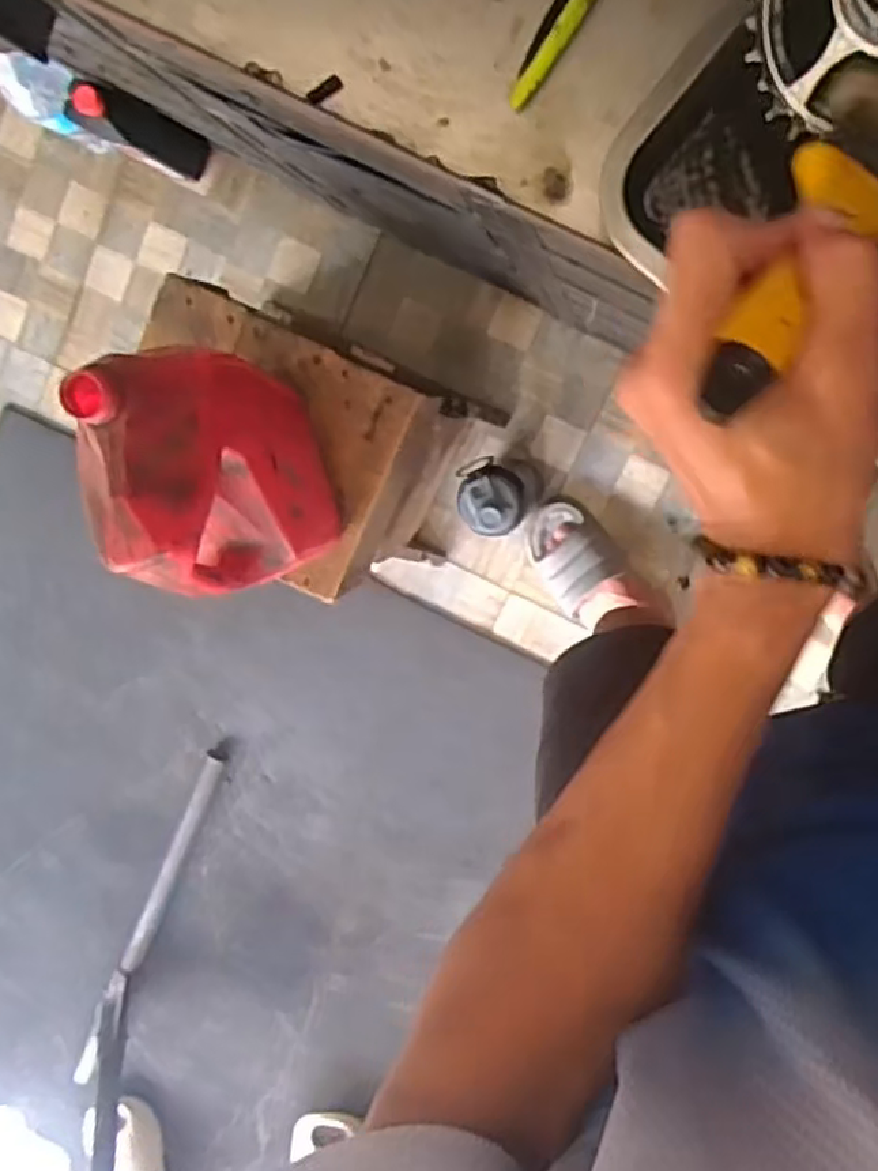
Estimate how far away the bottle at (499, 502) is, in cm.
121.1
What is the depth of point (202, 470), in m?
0.76
